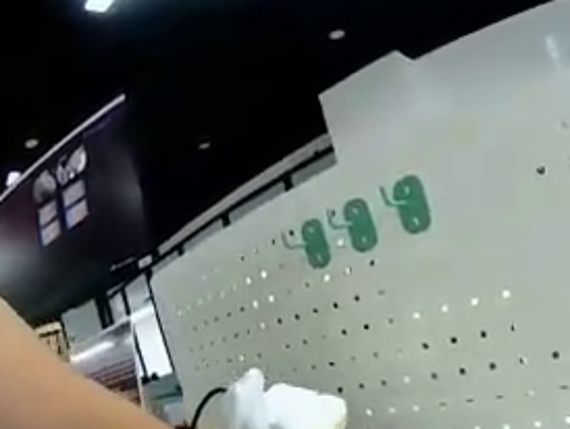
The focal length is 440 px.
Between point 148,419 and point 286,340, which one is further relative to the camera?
point 286,340

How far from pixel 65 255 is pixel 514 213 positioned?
83.2 cm

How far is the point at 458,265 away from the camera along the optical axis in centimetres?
30.6

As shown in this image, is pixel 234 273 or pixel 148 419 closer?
pixel 148 419

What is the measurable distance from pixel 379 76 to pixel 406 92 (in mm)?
258

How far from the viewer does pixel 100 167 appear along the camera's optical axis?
2.689ft

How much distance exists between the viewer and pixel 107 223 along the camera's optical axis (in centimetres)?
79.3

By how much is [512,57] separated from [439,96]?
58.0 centimetres

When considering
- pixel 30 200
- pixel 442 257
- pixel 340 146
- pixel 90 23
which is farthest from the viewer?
pixel 340 146

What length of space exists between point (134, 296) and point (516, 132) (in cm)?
651.9

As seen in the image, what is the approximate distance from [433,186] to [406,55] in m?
3.038

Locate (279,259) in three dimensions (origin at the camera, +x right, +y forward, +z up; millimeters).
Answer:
(-5, 431, -43)

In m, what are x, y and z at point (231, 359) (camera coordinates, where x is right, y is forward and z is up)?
(-0.065, 0.494, -0.165)

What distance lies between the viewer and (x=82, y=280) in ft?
2.651

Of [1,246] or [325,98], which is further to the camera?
[325,98]

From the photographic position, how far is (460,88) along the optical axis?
2.748 m

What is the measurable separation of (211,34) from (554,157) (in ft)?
8.641

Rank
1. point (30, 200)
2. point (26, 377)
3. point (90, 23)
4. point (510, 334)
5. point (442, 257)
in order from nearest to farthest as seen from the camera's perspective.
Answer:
point (26, 377) → point (510, 334) → point (442, 257) → point (30, 200) → point (90, 23)

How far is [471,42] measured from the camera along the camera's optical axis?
269.7 centimetres

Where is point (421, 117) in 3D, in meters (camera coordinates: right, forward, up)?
(0.881, 2.849, 0.684)

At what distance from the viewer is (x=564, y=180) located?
253 millimetres

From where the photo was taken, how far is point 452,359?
0.309 meters

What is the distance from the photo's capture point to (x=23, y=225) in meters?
0.905
